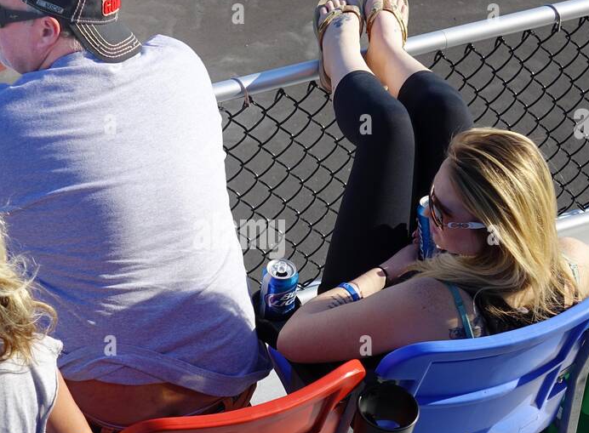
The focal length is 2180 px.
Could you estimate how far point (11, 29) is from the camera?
5.62 m

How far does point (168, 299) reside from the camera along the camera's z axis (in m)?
5.24

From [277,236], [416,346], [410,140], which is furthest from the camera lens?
[277,236]

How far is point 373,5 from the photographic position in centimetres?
715

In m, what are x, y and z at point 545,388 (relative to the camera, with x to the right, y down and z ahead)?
(0.62, 0.42, 5.36)

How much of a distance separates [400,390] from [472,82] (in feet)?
27.5

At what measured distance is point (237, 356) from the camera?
5.43 meters

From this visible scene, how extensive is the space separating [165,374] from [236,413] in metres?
0.93

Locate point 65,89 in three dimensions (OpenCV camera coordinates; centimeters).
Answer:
(-54, -30, 517)

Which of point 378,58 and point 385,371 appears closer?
point 385,371

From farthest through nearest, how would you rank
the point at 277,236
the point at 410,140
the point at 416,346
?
the point at 277,236
the point at 410,140
the point at 416,346

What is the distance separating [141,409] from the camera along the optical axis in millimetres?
5286

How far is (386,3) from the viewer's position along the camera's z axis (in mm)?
7145

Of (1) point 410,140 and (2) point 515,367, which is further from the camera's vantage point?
(1) point 410,140

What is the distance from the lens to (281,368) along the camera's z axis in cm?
570

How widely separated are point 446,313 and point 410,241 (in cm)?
118

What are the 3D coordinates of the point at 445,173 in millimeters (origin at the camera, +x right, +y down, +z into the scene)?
(356, -100, 5144)

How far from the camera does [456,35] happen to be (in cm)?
682

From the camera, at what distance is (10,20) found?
5616 millimetres

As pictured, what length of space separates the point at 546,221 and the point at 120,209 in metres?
0.99

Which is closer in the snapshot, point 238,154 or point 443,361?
point 443,361

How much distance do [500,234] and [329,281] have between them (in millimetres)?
1451

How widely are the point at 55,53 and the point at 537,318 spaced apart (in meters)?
1.41
